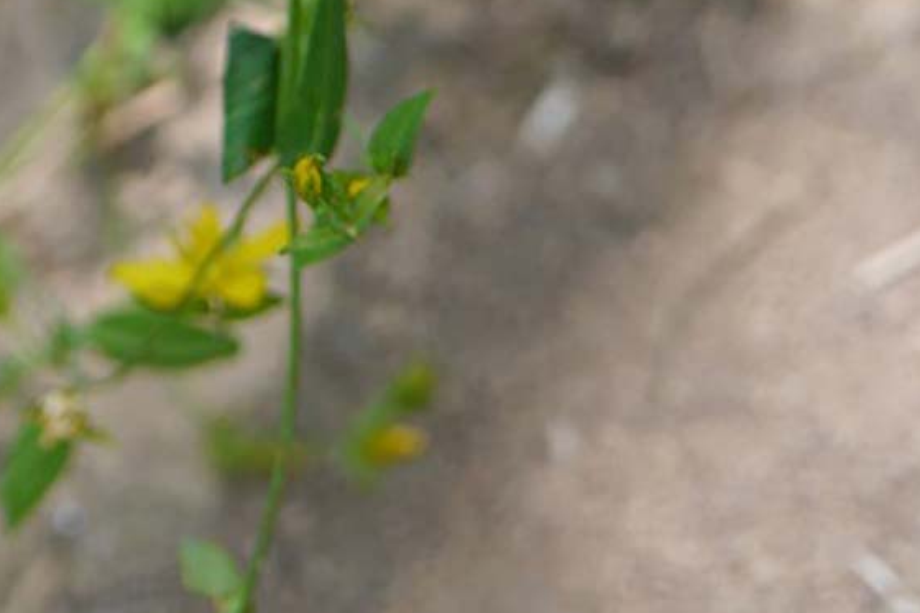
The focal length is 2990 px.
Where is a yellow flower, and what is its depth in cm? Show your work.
Pixel: (204, 267)
Edge pixels: (114, 280), (288, 242)
Span in pixels = sqrt((288 - 114)**2 + (280 - 242)**2) = 178 px
True span ~ 1.8 cm
Depth = focal length * true span / span in pixels = 2990 * 1.8 / 178 = 30.2 cm
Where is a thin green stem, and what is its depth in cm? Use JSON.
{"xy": [283, 423], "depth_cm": 28.8}
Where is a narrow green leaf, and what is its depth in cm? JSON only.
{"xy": [317, 71], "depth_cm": 27.8}
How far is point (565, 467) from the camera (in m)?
0.33
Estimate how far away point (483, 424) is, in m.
0.34
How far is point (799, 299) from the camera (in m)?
0.33
